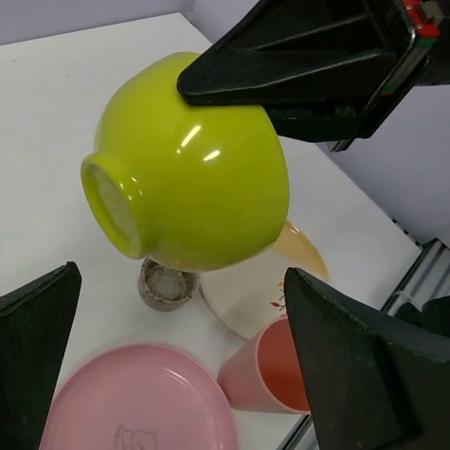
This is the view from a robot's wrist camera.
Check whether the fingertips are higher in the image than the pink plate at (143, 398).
Yep

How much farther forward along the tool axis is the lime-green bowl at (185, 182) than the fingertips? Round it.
~2 cm

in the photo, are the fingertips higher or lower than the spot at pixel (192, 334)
Higher

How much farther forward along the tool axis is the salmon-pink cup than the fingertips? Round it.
~5 cm

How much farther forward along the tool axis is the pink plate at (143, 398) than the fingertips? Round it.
~3 cm

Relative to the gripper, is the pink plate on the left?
Yep

